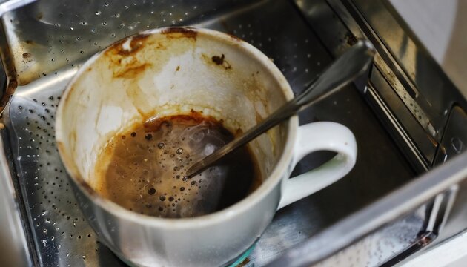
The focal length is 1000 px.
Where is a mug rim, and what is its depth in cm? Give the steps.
Pixel: (201, 218)
Edges: (68, 171), (297, 118)
Size in pixels = √((297 − 68)² + (171 − 118)²) = 235 px
Real size ≈ 8.3 cm
Distance = focal length × real size ÷ size in pixels = 1000 × 8.3 ÷ 235 = 35.3 cm
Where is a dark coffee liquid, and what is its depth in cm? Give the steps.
Pixel: (165, 167)
Edges: (95, 167), (257, 169)
Size in pixels = √((257 − 95)² + (169 − 167)²) = 162 px
Real size ≈ 6.7 cm
Distance = focal length × real size ÷ size in pixels = 1000 × 6.7 ÷ 162 = 41.4 cm
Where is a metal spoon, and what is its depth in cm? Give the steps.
Pixel: (302, 100)
Edges: (187, 177), (373, 48)
Size in pixels = √((373 − 187)² + (177 − 48)²) = 226 px
Real size ≈ 8.2 cm
Distance = focal length × real size ÷ size in pixels = 1000 × 8.2 ÷ 226 = 36.3 cm
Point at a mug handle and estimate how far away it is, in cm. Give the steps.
Pixel: (327, 169)
Edges: (279, 208), (344, 126)
Size in pixels = √((344 − 279)² + (208 − 126)²) = 105 px
Real size ≈ 3.9 cm
Distance = focal length × real size ÷ size in pixels = 1000 × 3.9 ÷ 105 = 37.1 cm
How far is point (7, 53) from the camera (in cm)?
44.6
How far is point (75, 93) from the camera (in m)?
0.379
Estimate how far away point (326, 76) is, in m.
0.361
